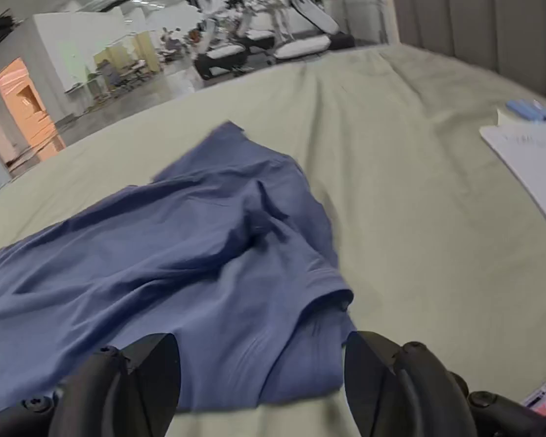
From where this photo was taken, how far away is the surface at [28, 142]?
5.332 meters
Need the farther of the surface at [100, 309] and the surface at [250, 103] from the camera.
the surface at [250, 103]
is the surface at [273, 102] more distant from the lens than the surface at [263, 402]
yes
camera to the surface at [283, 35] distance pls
3.884 meters
